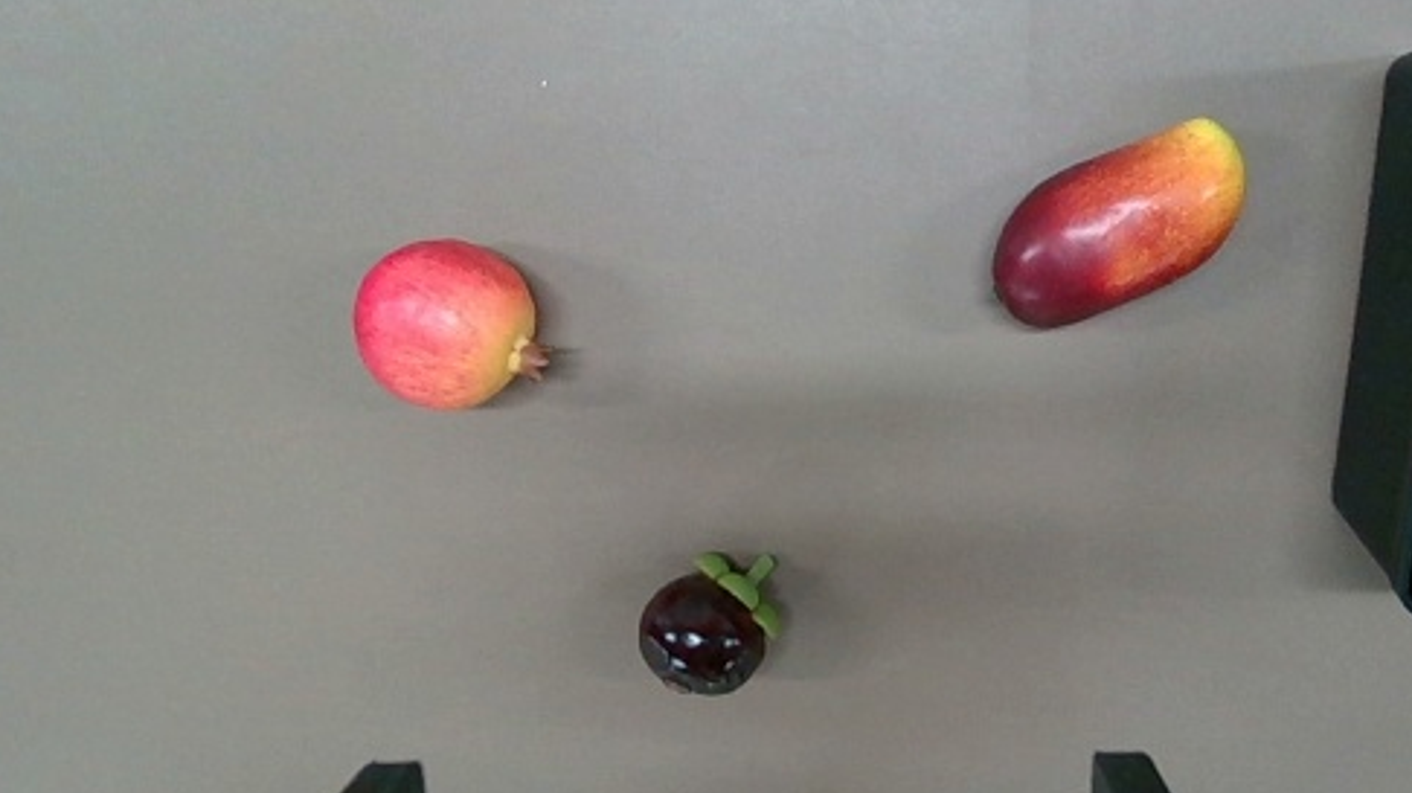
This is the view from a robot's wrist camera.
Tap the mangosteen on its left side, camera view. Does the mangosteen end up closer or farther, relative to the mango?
closer

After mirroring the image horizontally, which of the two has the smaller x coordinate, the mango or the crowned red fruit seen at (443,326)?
the mango

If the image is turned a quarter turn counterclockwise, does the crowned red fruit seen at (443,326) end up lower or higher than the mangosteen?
lower

